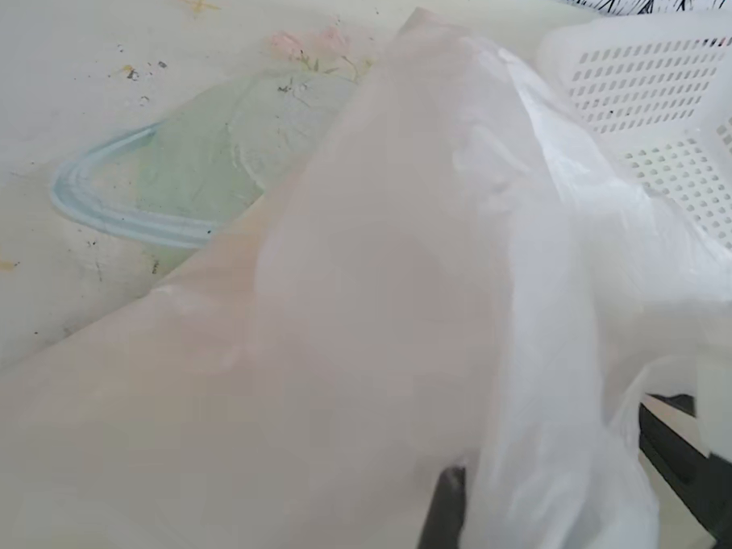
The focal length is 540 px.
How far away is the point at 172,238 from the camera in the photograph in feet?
1.158

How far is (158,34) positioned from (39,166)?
0.394 feet

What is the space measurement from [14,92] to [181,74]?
0.309 ft

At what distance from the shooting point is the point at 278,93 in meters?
0.405

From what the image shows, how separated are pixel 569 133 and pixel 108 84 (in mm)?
337

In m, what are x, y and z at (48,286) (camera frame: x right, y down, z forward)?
(-0.165, 0.002, 0.334)

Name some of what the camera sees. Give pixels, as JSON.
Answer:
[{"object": "plastic bag", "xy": [386, 269]}]

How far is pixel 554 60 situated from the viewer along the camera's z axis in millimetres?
322

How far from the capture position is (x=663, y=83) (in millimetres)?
393

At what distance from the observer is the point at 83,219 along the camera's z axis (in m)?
0.351

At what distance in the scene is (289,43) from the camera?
0.425 metres

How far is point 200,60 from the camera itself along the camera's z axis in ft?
1.333

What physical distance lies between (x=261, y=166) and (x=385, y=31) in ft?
0.537

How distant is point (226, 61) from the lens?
409 mm

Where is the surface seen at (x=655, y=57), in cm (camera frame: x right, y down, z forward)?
(22.2, -15.5, 36.7)
